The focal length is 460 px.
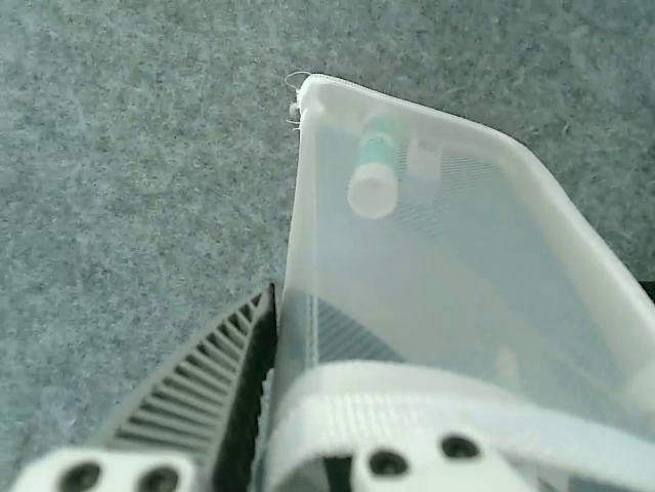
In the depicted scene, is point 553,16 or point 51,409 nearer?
point 51,409

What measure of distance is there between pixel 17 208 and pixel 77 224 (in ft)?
0.106

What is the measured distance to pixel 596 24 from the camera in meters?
0.279

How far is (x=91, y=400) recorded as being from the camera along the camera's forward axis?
241 millimetres

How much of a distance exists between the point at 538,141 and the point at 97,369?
0.276 metres

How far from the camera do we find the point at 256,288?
0.811ft

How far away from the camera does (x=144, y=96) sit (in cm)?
25.3

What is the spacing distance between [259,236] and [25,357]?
13.6 centimetres

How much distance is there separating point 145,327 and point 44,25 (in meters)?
0.176

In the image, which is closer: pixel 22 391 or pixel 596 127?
pixel 22 391

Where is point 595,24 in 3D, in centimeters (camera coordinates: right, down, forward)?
(16.2, -13.5, 27.9)

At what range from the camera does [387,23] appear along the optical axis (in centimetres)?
26.6

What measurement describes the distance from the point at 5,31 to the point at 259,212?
17.3 centimetres

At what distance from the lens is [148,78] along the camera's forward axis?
0.835 feet

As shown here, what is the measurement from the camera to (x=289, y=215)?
251 millimetres

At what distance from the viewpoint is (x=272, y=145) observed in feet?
0.829

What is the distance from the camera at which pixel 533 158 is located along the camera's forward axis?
267 millimetres

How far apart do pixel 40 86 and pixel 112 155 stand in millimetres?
55

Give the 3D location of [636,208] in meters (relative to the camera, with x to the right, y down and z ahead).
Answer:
(0.183, -0.024, 0.274)

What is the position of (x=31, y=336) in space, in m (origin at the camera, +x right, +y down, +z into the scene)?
(-0.154, 0.046, 0.242)
